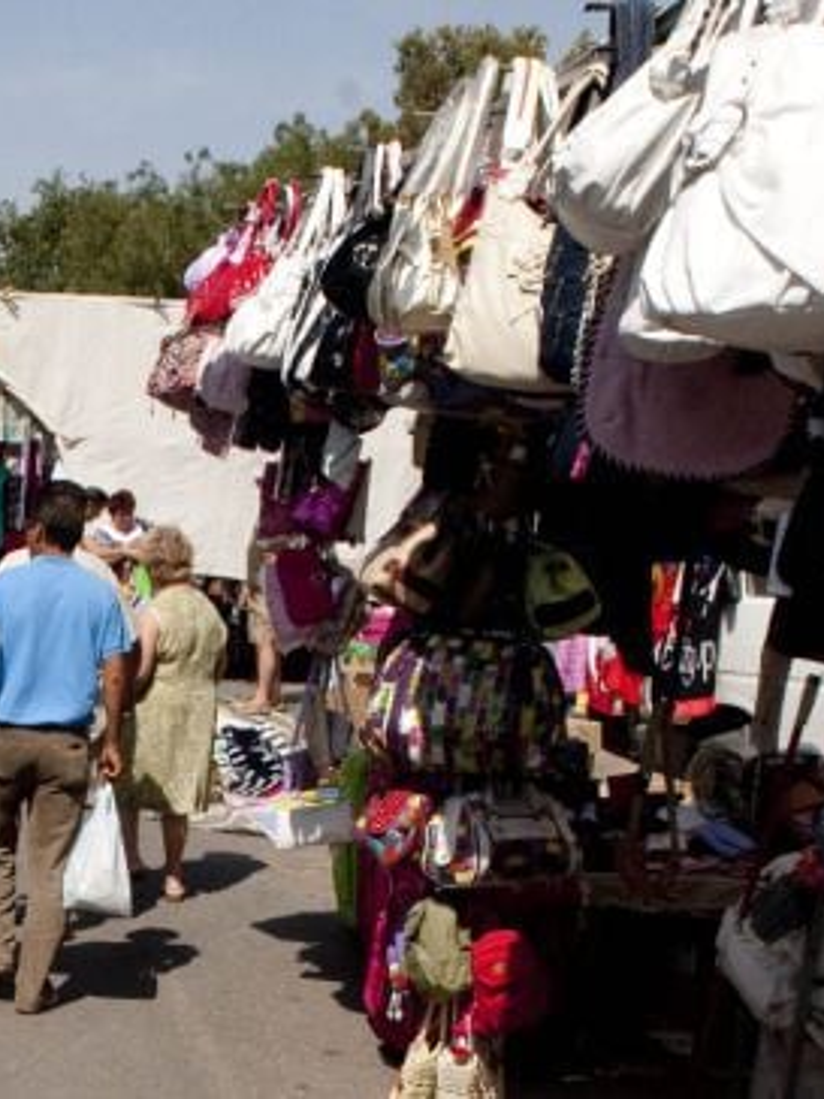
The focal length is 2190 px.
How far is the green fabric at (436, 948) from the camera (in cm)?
666.4
